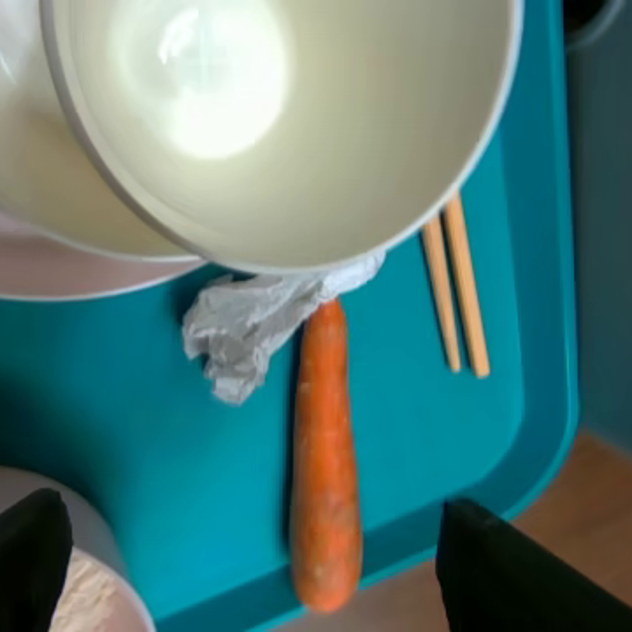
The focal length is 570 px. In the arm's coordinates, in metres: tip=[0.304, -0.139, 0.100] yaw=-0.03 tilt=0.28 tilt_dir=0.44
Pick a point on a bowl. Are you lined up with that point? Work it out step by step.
Bowl: pixel (272, 106)
Spot straight below the gripper: (187, 350)
Offset right in the image ~ 0.030 m
Offset up in the image ~ 0.068 m
Image right, in the arm's axes = (cos(yaw), sin(yaw)) = (cos(-0.03), sin(-0.03)) = (1.000, -0.030)
Image up, in the arm's axes = (-sin(yaw), cos(yaw)) = (0.030, 1.000)
Move = offset right * image right + offset up * image up = 0.030 * (1.000, -0.030) + 0.068 * (0.030, 1.000) = (0.032, 0.067) m
New position = tip + move = (0.304, -0.139) + (0.032, 0.067) = (0.336, -0.072) m
Distance to move = sqrt(0.032**2 + 0.067**2) = 0.074 m
Lined up (within 0.02 m)? 0.074 >= 0.02, so no
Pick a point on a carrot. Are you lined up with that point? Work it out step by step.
Carrot: pixel (323, 459)
Spot straight below the gripper: (187, 350)
Offset right in the image ~ 0.050 m
Offset up in the image ~ -0.051 m
Image right, in the arm's axes = (cos(yaw), sin(yaw)) = (cos(-0.03), sin(-0.03)) = (1.000, -0.030)
Image up, in the arm's axes = (-sin(yaw), cos(yaw)) = (0.030, 1.000)
Move = offset right * image right + offset up * image up = 0.050 * (1.000, -0.030) + (-0.051) * (0.030, 1.000) = (0.048, -0.052) m
New position = tip + move = (0.304, -0.139) + (0.048, -0.052) = (0.352, -0.191) m
Distance to move = sqrt(0.048**2 + (-0.052)**2) = 0.071 m
Lined up (within 0.02 m)? 0.071 >= 0.02, so no
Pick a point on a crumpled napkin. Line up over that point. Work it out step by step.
Crumpled napkin: pixel (246, 334)
Spot straight below the gripper: (187, 350)
Offset right in the image ~ 0.015 m
Offset up in the image ~ 0.009 m
Image right, in the arm's axes = (cos(yaw), sin(yaw)) = (cos(-0.03), sin(-0.03)) = (1.000, -0.030)
Image up, in the arm's axes = (-sin(yaw), cos(yaw)) = (0.030, 1.000)
Move = offset right * image right + offset up * image up = 0.015 * (1.000, -0.030) + 0.009 * (0.030, 1.000) = (0.015, 0.009) m
New position = tip + move = (0.304, -0.139) + (0.015, 0.009) = (0.319, -0.130) m
Distance to move = sqrt(0.015**2 + 0.009**2) = 0.017 m
Lined up already (within 0.02 m)? 0.017 < 0.02, so yes
